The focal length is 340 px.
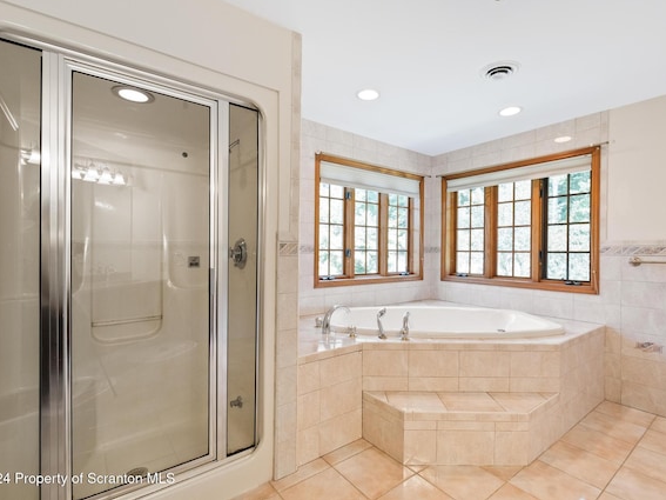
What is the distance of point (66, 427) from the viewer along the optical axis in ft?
4.50

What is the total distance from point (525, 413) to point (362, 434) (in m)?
0.96

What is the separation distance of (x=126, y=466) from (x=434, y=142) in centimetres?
346

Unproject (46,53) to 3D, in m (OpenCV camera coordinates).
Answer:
(-1.05, -0.72, 1.28)

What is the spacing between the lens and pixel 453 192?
3849mm

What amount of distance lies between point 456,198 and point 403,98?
66.7 inches

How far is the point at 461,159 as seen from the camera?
12.1ft

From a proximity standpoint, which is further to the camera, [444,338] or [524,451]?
[444,338]

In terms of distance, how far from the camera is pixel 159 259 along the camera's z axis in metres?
1.71

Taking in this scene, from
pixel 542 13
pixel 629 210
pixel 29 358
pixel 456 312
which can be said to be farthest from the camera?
pixel 456 312

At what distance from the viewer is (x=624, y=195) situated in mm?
2554

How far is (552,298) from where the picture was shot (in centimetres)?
298

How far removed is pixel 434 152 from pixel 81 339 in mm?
3548

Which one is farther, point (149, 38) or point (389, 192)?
point (389, 192)

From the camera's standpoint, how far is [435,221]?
12.9 feet

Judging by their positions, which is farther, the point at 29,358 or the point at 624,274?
the point at 624,274

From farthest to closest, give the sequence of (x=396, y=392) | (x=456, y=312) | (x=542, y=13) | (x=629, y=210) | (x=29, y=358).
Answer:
1. (x=456, y=312)
2. (x=629, y=210)
3. (x=396, y=392)
4. (x=542, y=13)
5. (x=29, y=358)

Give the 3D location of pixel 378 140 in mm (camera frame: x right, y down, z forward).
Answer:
(477, -1120, 3481)

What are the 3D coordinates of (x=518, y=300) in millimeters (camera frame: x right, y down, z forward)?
(1789, 484, 3221)

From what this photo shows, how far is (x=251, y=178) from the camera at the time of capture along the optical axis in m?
1.75

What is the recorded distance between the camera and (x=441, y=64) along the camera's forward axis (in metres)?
2.04

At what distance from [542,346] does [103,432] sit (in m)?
2.43

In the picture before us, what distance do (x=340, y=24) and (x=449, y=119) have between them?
1.52m
